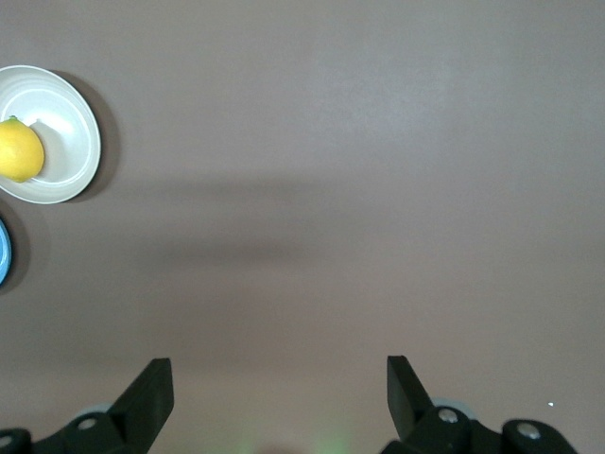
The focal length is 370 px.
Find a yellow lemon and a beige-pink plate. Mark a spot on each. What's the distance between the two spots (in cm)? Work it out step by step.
Yellow lemon: pixel (19, 148), depth ≈ 51.6 cm
Beige-pink plate: pixel (70, 129), depth ≈ 55.4 cm
Difference across the image ≈ 6.2 cm
Depth difference = 55.4 - 51.6 = 3.8 cm
Total distance = √(difference across the image² + depth difference²) = √(6.2² + 3.8²) = 7.3 cm
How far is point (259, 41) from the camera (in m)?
0.52
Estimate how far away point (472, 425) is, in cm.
10.1
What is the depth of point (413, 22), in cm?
50.2
